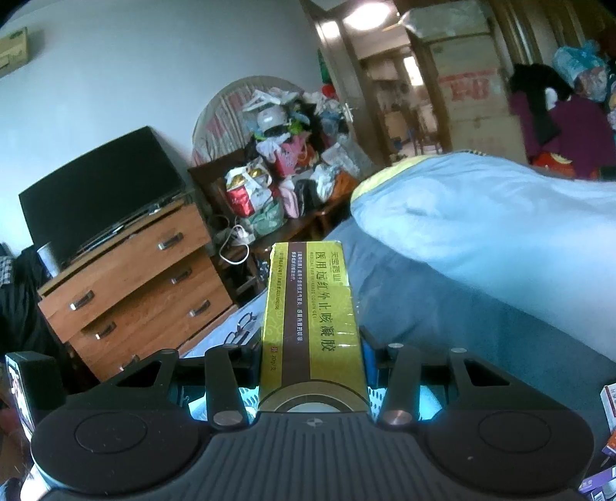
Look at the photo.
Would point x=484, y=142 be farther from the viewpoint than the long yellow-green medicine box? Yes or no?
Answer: Yes.
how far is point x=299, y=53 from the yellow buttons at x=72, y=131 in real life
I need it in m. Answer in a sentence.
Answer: I'd need a view that shows the yellow buttons, and this one doesn't.
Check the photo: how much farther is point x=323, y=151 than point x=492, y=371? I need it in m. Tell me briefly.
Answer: About 1.95 m further away.
